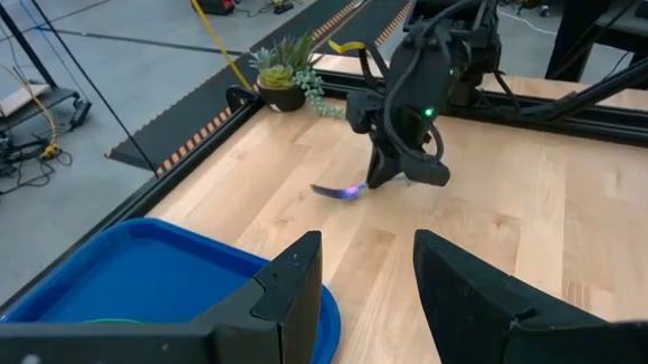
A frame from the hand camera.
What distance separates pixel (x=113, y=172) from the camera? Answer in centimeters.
About 207.3 centimeters
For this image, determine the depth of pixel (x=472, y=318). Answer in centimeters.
About 6.9 centimeters
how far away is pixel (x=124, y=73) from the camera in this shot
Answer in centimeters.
About 304.9 centimeters
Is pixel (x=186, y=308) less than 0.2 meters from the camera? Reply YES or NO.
NO
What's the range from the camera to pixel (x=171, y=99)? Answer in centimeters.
About 258.1 centimeters
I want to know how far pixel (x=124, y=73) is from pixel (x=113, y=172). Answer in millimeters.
About 1376 millimeters
